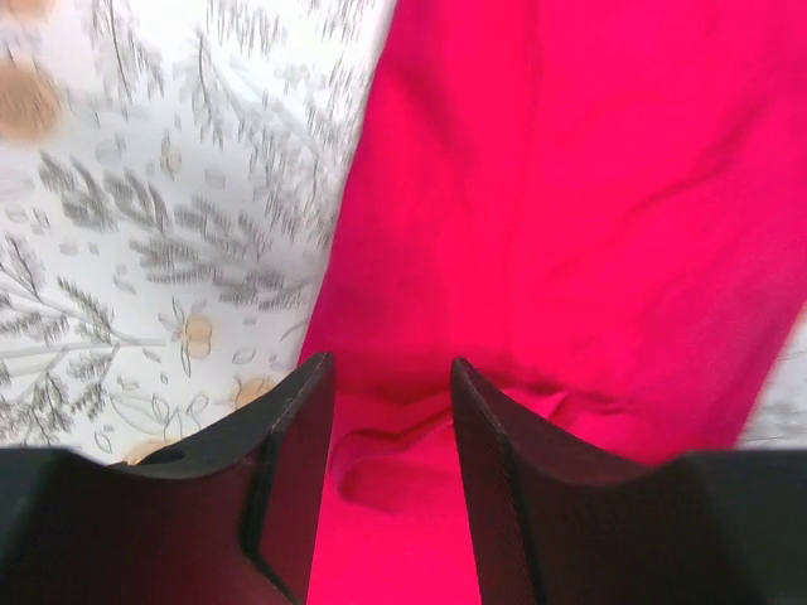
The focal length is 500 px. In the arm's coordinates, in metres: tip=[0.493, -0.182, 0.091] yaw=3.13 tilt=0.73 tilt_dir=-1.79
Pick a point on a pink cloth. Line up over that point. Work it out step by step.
Pink cloth: pixel (575, 207)
Spot straight below the gripper: (366, 328)
Gap right in the image ≈ 0.086 m
Gap up in the image ≈ 0.050 m
Image right, in the arm's axes = (cos(yaw), sin(yaw)) = (cos(3.13), sin(3.13)) = (-1.000, 0.012)
Image up, in the arm's axes = (-sin(yaw), cos(yaw)) = (-0.012, -1.000)
Move = gap right · image right + gap up · image up = 0.086 · (-1.000, 0.012) + 0.050 · (-0.012, -1.000) = (-0.087, -0.049) m
Goal = tip + move = (0.493, -0.182) + (-0.087, -0.049) = (0.406, -0.231) m
Length of the move = √((-0.087)² + (-0.049)²) = 0.100 m
Lined up before the move (within 0.02 m)? 0.100 ≥ 0.02, so no
